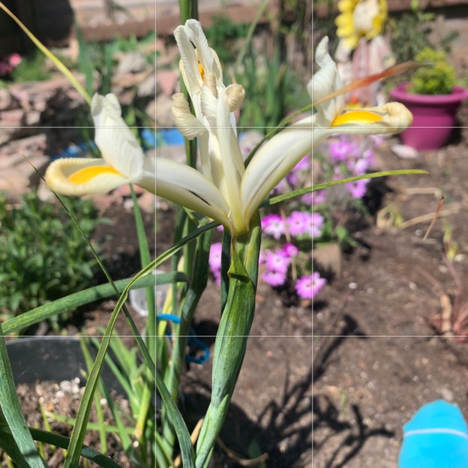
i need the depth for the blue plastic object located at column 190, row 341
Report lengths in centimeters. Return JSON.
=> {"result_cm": 34.0}
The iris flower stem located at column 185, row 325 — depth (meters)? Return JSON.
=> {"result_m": 0.284}
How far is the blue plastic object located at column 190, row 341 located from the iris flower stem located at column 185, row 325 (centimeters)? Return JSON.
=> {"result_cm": 5.7}
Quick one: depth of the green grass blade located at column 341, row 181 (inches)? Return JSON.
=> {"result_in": 8.4}
